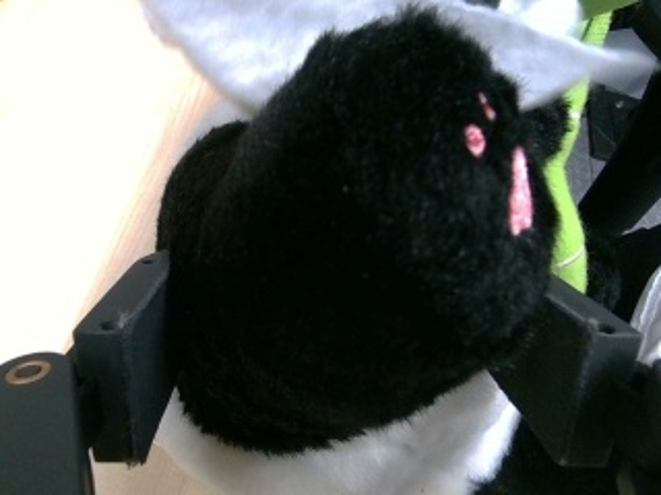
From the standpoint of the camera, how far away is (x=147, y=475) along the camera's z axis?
0.161 metres

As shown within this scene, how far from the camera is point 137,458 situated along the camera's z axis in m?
0.073

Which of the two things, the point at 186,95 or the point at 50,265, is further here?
the point at 186,95

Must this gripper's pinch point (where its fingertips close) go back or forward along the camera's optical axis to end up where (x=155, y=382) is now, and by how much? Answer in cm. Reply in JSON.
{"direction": "back", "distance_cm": 3.3}

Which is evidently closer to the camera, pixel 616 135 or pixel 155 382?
pixel 155 382

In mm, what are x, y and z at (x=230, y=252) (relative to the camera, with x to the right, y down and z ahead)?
(-16, 1, 69)

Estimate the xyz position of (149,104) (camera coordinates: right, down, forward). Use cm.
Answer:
(-10.5, -8.4, 25.1)

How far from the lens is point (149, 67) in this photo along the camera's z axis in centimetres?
26.5

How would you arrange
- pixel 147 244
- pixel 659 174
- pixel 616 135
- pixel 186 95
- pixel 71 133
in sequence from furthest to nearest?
pixel 616 135, pixel 659 174, pixel 186 95, pixel 71 133, pixel 147 244

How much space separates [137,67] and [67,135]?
0.065 metres

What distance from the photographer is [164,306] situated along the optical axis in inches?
3.35

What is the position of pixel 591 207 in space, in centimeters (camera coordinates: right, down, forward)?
(28.5, -4.4, 51.6)

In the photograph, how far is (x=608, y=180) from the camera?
48.8 centimetres

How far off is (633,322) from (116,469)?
33.0 cm

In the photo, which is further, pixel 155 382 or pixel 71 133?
pixel 71 133

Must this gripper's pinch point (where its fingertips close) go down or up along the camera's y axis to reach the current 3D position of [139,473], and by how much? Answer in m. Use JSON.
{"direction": "down", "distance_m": 0.078}

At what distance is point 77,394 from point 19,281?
16.3 centimetres

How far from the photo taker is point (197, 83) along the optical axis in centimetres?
26.6

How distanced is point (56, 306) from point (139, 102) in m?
0.129

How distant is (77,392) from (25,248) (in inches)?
6.74

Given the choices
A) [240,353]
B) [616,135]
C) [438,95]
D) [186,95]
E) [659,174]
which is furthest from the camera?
[616,135]

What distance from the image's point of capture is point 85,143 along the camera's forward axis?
0.751 ft

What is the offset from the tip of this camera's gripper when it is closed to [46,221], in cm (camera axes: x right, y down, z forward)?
(-13.7, -1.9, 9.0)

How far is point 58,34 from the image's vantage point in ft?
0.869

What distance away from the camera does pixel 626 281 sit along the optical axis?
361 mm

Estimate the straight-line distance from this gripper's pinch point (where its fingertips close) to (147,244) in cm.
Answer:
12.9

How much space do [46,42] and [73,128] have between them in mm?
76
